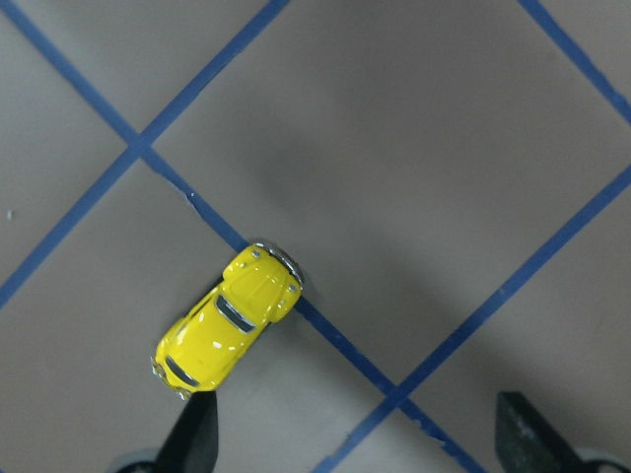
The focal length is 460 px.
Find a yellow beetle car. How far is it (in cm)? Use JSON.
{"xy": [259, 290], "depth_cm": 28.2}
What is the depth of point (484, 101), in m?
0.296
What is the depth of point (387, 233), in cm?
30.6
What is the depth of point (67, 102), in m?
0.302
